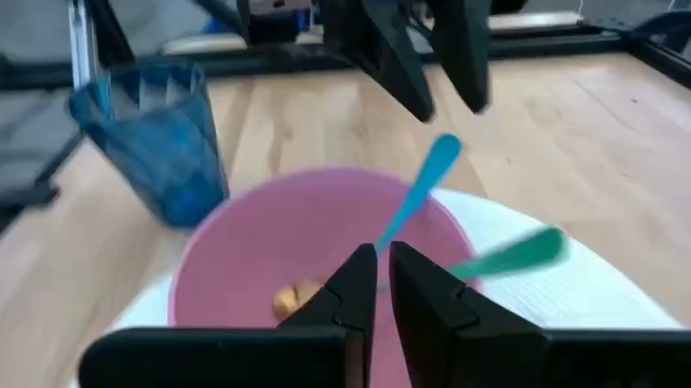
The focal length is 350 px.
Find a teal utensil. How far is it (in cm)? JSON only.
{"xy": [533, 252], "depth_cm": 14.7}
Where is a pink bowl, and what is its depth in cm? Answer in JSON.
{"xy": [276, 238], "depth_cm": 22.4}
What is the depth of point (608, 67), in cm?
47.1
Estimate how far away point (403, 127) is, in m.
0.39
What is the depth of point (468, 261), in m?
0.17
